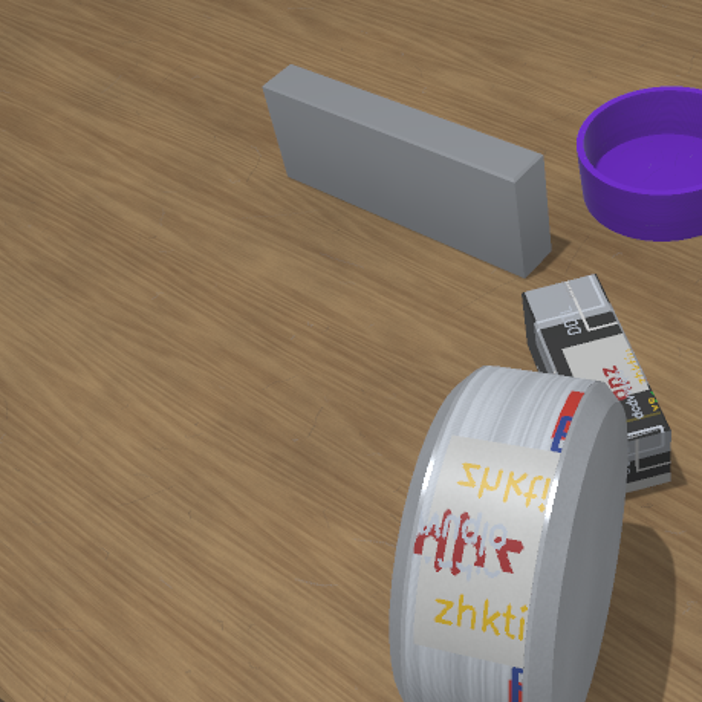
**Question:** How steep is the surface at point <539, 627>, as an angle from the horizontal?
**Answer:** roughly 63°

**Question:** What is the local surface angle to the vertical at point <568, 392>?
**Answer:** roughly 62°

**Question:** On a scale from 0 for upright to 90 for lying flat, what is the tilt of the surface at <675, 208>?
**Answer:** roughly 4°

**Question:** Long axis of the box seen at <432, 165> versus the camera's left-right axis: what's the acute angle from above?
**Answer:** roughly 41°

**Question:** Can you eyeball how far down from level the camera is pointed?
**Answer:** roughly 46°

